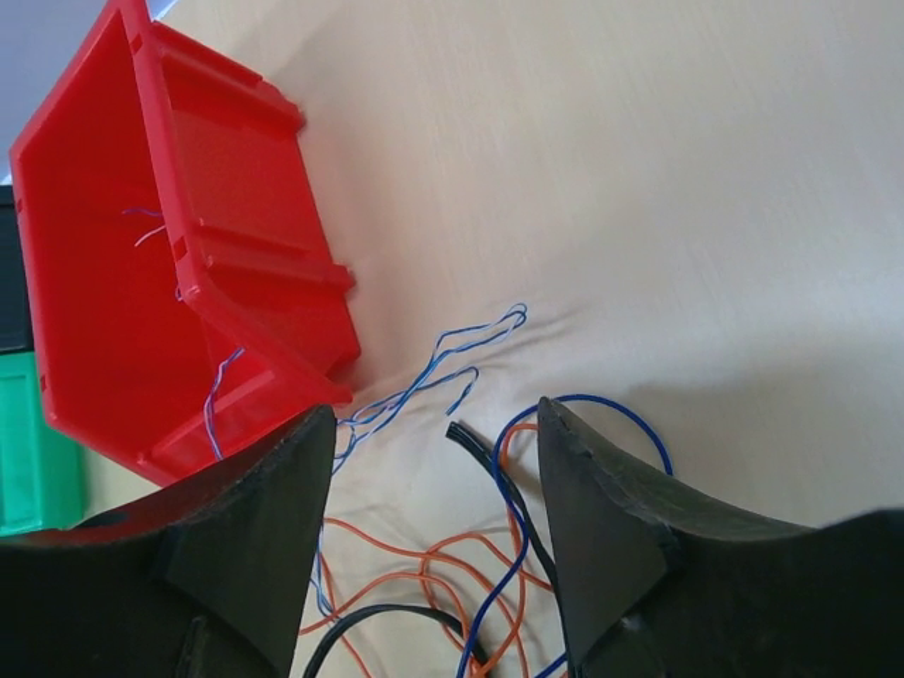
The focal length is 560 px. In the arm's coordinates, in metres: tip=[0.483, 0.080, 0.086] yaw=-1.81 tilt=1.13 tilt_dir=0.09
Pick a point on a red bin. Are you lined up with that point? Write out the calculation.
Red bin: at (151, 123)
Going straight down, the gripper lands at: (532, 417)
Offset right in the picture ≈ -0.107 m
Offset up in the picture ≈ 0.108 m
Picture right, in the arm's axes = (cos(yaw), sin(yaw)) = (cos(-1.81), sin(-1.81)) = (-0.237, -0.972)
Picture up, in the arm's axes = (-sin(yaw), cos(yaw)) = (0.972, -0.237)
Move = offset right × picture right + offset up × picture up = -0.107 × (-0.237, -0.972) + 0.108 × (0.972, -0.237) = (0.130, 0.078) m
Target = tip + move = (0.483, 0.080) + (0.130, 0.078) = (0.613, 0.158) m
Distance to move = √(0.130² + 0.078²) = 0.152 m
Lined up (within 0.02 m)? 0.152 ≥ 0.02, so no
